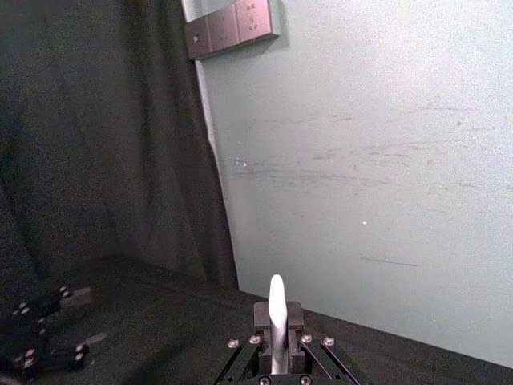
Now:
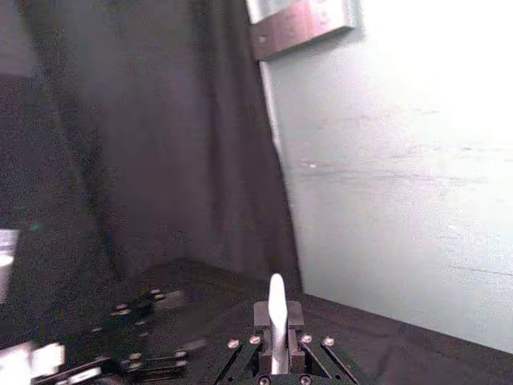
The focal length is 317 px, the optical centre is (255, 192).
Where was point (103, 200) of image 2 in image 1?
[22, 196]
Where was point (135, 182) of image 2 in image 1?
[59, 178]
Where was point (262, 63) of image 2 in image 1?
[197, 62]
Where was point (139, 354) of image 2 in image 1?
[32, 351]
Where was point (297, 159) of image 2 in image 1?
[231, 158]
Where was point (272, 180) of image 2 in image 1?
[206, 178]
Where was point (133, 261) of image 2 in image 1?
[58, 259]
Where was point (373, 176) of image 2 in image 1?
[299, 175]
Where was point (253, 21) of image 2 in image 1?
[188, 20]
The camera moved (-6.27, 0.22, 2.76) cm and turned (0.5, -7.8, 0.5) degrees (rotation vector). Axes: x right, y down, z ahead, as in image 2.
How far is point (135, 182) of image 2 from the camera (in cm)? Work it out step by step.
Same point in image 1: (59, 178)
Lens distortion: small
With the camera's turn undone = (59, 178) rotated by (-0.5, 7.8, -0.5) degrees = (114, 183)
Parallax in x = 114 − 135 = -21 px
Pixels from centre = 114 − 255 = -141 px
Depth = (focal length × move right − pixels from centre × move ahead) ÷ parallax = (317 × (-6.27) − (-141) × 2.76) ÷ (-21) = (-1987.59 − (-389.16)) ÷ (-21) = -1598.43 ÷ (-21) = 76.1 cm
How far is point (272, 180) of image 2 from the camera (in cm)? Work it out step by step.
Same point in image 1: (206, 178)
Lens distortion: small
With the camera's turn undone = (206, 178) rotated by (-0.5, 7.8, -0.5) degrees = (249, 181)
Parallax in x = 249 − 272 = -23 px
Pixels from centre = 249 − 255 = -6 px
Depth = (focal length × move right − pixels from centre × move ahead) ÷ parallax = (317 × (-6.27) − (-6) × 2.76) ÷ (-23) = (-1987.59 − (-16.56)) ÷ (-23) = -1971.03 ÷ (-23) = 85.7 cm
